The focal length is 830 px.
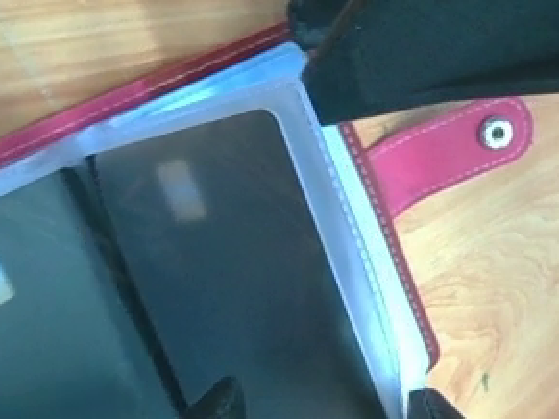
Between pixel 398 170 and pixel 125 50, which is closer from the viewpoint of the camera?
pixel 125 50

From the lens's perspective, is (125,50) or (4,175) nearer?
(4,175)

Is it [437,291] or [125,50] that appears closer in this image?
[125,50]

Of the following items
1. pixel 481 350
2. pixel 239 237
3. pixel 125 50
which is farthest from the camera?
pixel 481 350

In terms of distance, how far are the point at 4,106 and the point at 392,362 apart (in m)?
0.088

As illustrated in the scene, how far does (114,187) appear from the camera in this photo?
15.7 centimetres

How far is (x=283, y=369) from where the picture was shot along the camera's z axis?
14.9cm

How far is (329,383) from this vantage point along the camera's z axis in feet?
0.470

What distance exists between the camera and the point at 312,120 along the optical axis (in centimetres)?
13.1

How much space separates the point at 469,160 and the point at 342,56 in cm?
8.9

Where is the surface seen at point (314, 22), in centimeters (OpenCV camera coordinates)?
(0.9, -4.5, 20.5)

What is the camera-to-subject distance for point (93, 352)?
0.155 metres

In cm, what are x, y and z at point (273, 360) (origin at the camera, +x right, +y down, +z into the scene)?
(-0.1, 2.7, 14.9)

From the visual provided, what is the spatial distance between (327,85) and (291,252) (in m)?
0.051

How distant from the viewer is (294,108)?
0.422 feet

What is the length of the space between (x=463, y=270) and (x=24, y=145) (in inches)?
5.94

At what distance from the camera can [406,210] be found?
24.4 centimetres

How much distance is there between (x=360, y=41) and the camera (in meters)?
0.168

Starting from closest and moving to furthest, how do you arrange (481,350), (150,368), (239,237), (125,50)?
1. (239,237)
2. (150,368)
3. (125,50)
4. (481,350)

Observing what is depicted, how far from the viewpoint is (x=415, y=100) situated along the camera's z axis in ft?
0.576

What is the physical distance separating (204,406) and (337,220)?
36mm

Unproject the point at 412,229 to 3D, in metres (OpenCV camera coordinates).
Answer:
(0.040, 0.006, 0.245)

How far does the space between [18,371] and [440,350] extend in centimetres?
14.3
